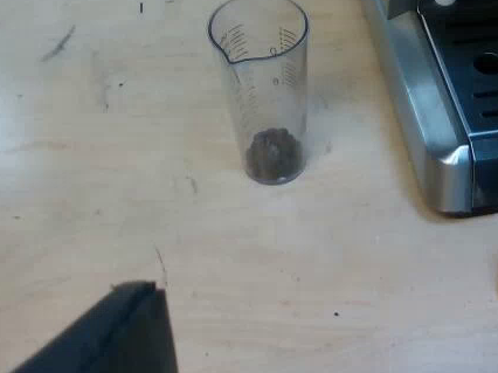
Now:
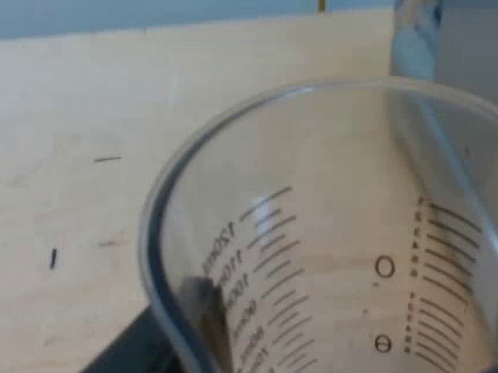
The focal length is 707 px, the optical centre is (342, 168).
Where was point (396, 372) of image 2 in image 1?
[297, 25]
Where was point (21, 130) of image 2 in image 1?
out of view
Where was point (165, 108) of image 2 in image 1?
out of view
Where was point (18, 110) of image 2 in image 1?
out of view
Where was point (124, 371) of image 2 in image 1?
on the gripper
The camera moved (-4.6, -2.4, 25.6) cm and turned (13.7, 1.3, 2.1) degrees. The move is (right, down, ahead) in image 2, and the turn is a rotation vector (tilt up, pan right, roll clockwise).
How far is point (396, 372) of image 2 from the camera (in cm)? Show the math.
Same point in image 1: (297, 25)
Lens distortion: small
With the camera's turn undone = (297, 25) rotated by (-13.7, -1.3, -2.1) degrees = (280, 198)
Parallax in y = 198 - 372 = -174 px
Pixels from centre = 198 - 168 = 30 px
Depth = (focal length * move down - pixels from centre * move ahead) / parallax = (707 * (-2.4) - 30 * 25.6) / (-174) = (-1696.8 - 768) / (-174) = -2464.8 / (-174) = 14.2 cm
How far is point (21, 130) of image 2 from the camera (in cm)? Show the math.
Same point in image 1: out of view, so can't triangulate
Depth ~ 38.6 cm
